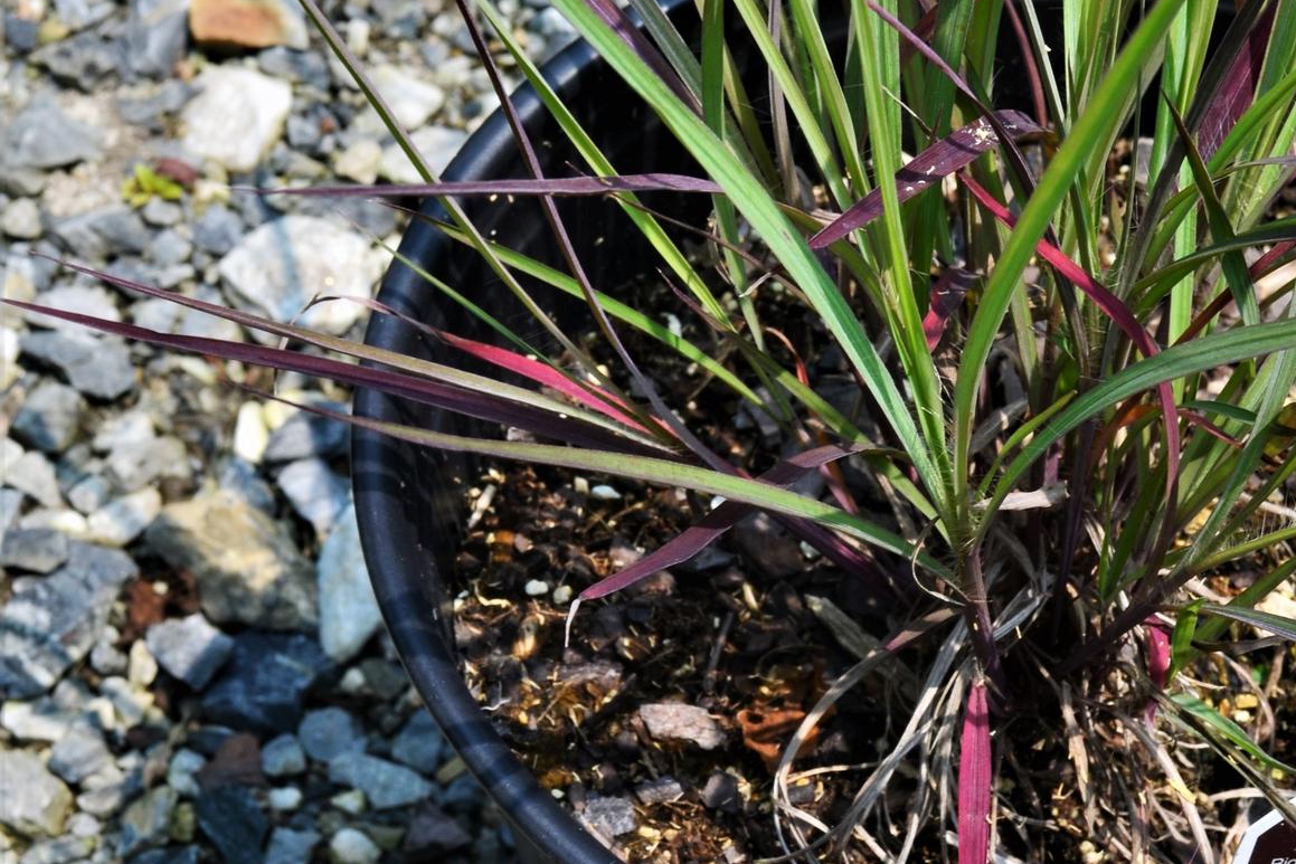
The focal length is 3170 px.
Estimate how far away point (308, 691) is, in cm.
81.3
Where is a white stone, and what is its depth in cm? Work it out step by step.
Pixel: (304, 273)
Edges: (218, 265), (379, 277)
Size in the image = sqrt((379 - 218)^2 + (277 - 265)^2) = 161 px
Actual size ≈ 4.6 cm
Distance from the camera = focal length * actual size / size in the image = 3170 * 4.6 / 161 = 90.6 cm
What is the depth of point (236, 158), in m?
0.922
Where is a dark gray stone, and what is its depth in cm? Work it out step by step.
Pixel: (265, 682)
Edges: (206, 721), (317, 642)
Size in the image = sqrt((317 - 206)^2 + (721 - 642)^2) = 136 px
Actual size ≈ 3.5 cm
Distance from the camera = focal length * actual size / size in the image = 3170 * 3.5 / 136 = 81.6 cm
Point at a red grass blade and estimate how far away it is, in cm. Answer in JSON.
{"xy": [973, 853], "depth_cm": 54.3}
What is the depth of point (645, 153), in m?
0.715
